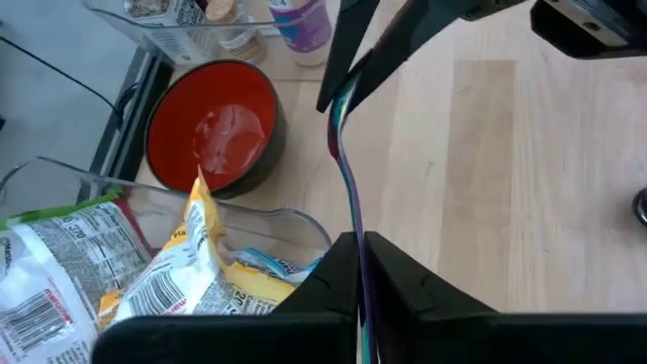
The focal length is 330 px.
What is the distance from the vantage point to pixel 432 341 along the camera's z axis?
0.052 m

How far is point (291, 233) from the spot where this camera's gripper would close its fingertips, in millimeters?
173

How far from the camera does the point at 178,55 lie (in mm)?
318

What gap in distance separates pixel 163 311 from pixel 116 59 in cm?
195.6

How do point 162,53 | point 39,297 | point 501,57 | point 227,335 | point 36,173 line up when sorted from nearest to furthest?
point 227,335 → point 39,297 → point 36,173 → point 501,57 → point 162,53

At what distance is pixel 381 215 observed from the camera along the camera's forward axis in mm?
262

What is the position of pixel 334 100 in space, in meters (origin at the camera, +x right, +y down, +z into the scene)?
(0.003, -0.033, 0.127)

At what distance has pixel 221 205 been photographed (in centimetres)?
29.9

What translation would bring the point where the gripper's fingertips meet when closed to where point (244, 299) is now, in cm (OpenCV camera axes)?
(-5.2, 4.0, 5.9)

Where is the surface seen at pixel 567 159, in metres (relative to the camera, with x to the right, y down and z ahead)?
(0.178, -0.019, 0.239)

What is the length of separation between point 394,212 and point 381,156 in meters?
0.050

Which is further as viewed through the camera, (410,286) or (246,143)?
(246,143)

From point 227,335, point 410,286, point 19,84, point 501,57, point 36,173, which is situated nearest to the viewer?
point 227,335

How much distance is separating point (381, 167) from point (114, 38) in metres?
2.041

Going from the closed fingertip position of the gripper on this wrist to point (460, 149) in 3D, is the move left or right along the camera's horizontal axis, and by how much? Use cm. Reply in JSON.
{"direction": "right", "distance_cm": 9.7}

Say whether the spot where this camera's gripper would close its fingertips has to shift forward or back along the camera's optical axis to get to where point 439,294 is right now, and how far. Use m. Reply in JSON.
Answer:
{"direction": "back", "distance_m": 0.045}

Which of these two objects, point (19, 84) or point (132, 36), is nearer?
point (132, 36)

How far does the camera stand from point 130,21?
27.4 centimetres

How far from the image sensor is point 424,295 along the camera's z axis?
64 mm

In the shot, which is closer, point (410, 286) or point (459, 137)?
point (410, 286)

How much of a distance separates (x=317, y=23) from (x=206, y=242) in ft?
0.662

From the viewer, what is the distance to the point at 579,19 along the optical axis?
0.124 meters

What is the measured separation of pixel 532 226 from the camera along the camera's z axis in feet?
0.761

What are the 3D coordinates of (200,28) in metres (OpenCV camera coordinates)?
(-0.112, -0.140, 0.291)

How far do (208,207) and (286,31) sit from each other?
0.558ft

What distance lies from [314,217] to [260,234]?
0.050 meters

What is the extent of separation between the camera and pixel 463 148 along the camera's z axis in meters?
0.261
